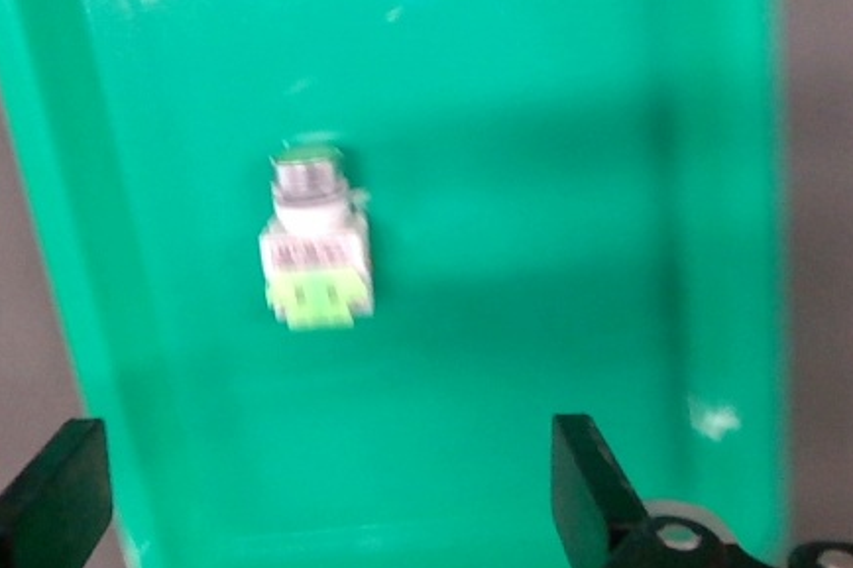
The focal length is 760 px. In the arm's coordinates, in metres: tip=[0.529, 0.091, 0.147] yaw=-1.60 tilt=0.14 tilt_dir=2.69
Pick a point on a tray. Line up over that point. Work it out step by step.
Tray: pixel (533, 95)
Where the gripper would land: (372, 278)
Error right in the image ≈ 0.060 m
Error up in the image ≈ 0.064 m
Image right, in the arm's axes = (cos(yaw), sin(yaw)) = (cos(-1.60), sin(-1.60)) = (-0.029, -1.000)
Image up, in the arm's axes = (-sin(yaw), cos(yaw)) = (1.000, -0.029)
Move = error right × image right + error up × image up = 0.060 × (-0.029, -1.000) + 0.064 × (1.000, -0.029) = (0.062, -0.062) m
Target = tip + move = (0.529, 0.091) + (0.062, -0.062) = (0.591, 0.029) m
Length of the move = √(0.062² + (-0.062)²) = 0.088 m
Lined up before moving (within 0.02 m)? 0.088 ≥ 0.02, so no
